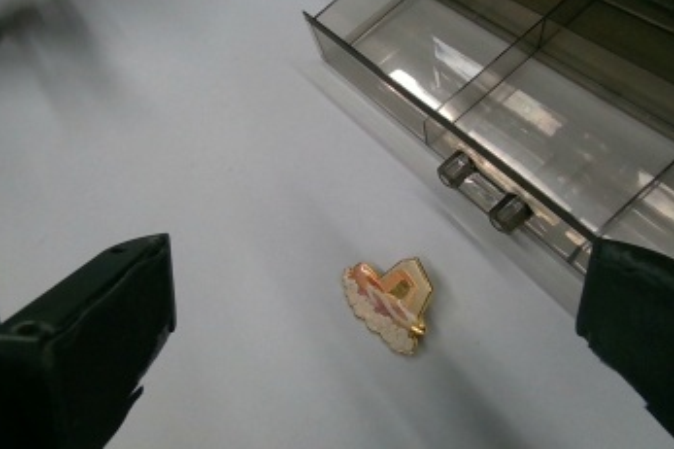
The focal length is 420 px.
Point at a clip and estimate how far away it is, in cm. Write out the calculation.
Position in the image: (387, 298)
Opposite edges: (354, 311), (426, 305)
Size in pixels = √((426 − 354)² + (311 − 305)²) = 72 px
Actual size ≈ 2.7 cm
Distance = focal length × actual size ÷ size in pixels = 420 × 2.7 ÷ 72 = 15.8 cm
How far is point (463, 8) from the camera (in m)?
0.206
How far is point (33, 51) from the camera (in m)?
0.298
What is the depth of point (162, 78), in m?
0.247
